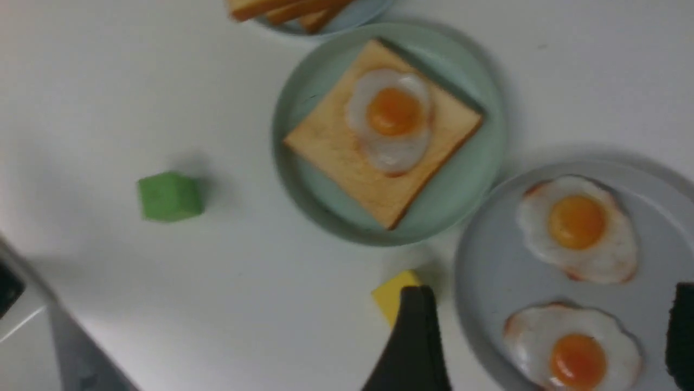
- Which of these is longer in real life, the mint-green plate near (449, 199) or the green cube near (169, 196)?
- The mint-green plate
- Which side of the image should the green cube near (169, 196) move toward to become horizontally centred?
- Right
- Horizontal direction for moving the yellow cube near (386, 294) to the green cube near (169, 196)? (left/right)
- Left
